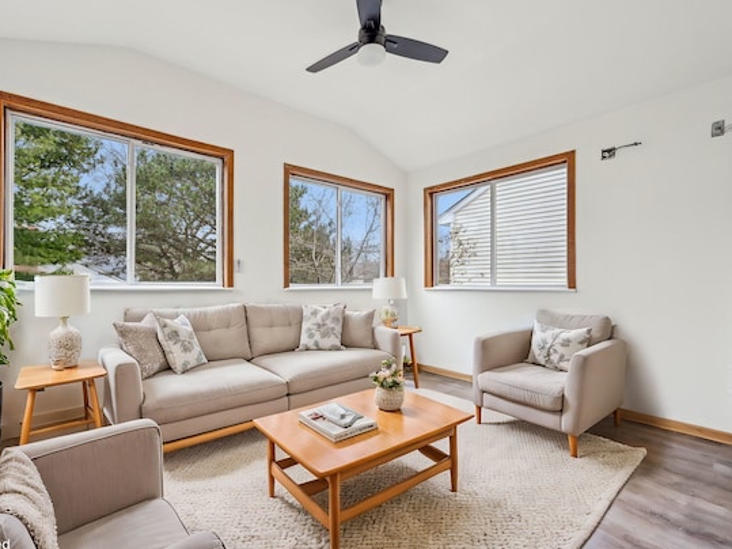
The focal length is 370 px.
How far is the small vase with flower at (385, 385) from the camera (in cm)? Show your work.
Endpoints: (384, 359), (395, 411)
Physical size ≈ 29.5 cm
Size in the image = √((395 - 384)² + (411 - 359)²) = 53 px
Depth = focal length · physical size / size in the image = 370 · 29.5 / 53 = 205.9 cm
